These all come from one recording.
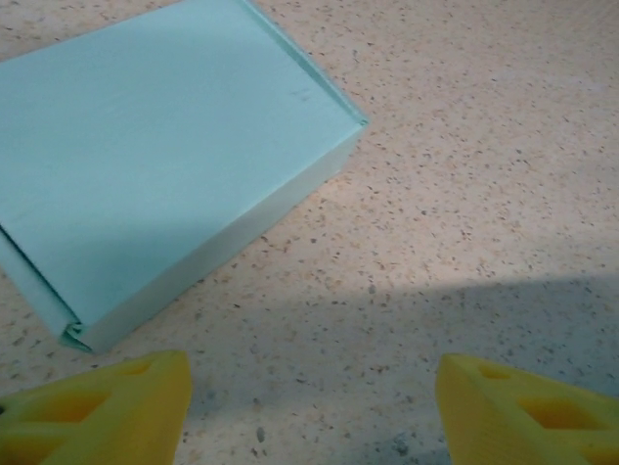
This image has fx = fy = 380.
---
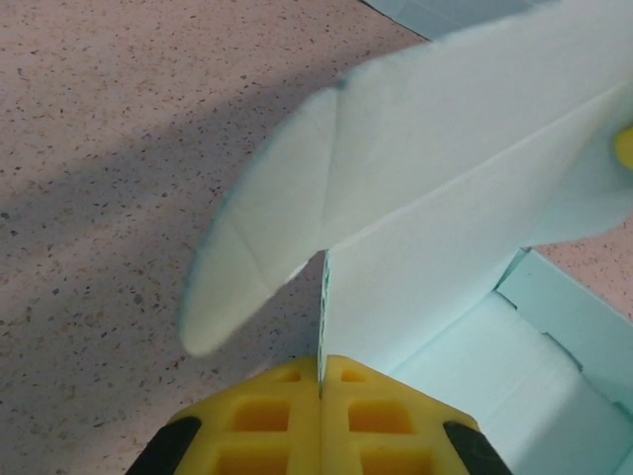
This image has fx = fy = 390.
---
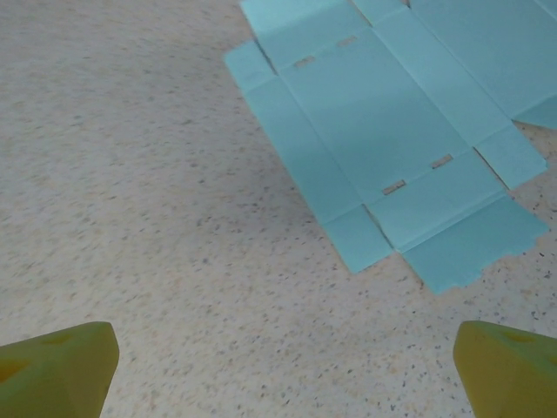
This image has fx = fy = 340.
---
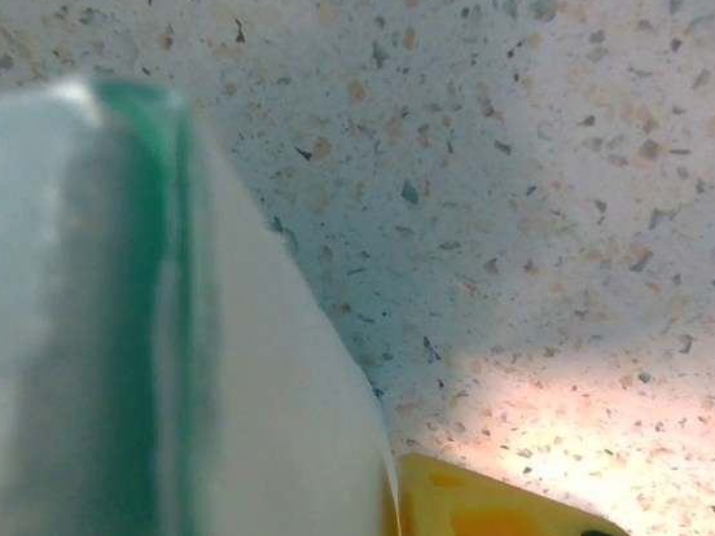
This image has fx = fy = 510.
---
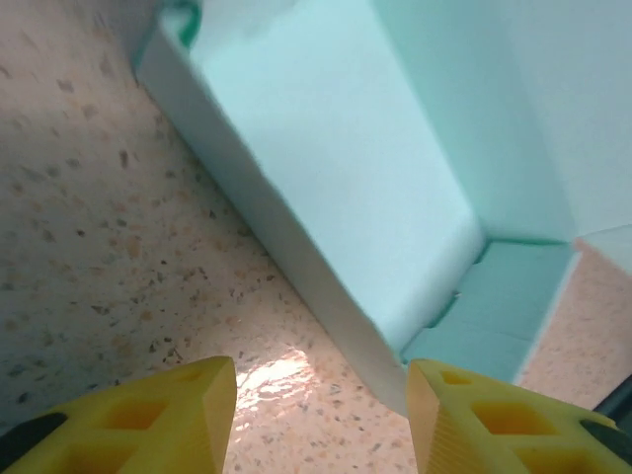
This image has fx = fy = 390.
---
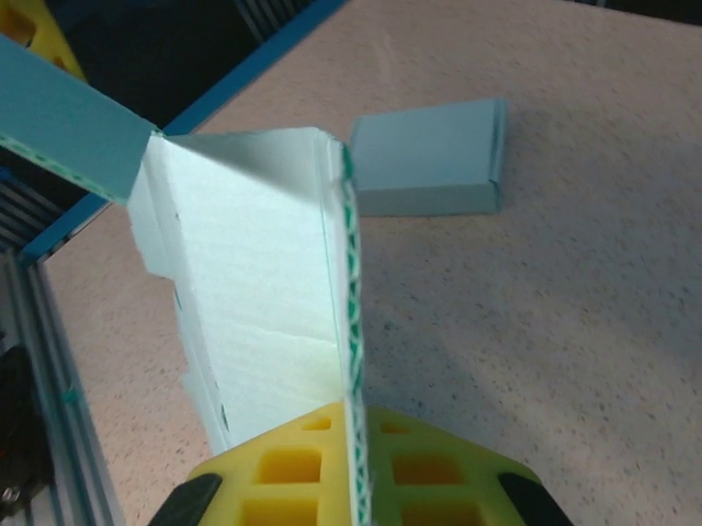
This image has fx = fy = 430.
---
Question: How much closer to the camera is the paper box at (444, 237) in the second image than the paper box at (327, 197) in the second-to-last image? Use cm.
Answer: 2.4

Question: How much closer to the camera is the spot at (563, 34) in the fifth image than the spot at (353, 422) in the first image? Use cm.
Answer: 4.3

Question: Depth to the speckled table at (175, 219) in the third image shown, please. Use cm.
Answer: 27.9

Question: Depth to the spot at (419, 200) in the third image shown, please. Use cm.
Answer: 26.5

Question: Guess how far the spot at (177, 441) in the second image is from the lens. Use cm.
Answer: 5.8

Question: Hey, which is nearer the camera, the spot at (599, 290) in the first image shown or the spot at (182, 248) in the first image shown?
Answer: spot at (182, 248) in the first image shown

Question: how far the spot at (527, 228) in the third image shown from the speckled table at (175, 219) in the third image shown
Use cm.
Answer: 27.1

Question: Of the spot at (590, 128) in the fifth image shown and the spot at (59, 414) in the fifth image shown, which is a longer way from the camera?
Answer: spot at (590, 128) in the fifth image shown

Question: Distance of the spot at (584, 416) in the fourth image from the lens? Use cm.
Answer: 11.0

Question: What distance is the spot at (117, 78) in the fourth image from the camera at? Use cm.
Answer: 8.8

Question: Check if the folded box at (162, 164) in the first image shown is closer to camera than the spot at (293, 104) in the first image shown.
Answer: Yep.

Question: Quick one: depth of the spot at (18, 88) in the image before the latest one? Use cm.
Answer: 9.3

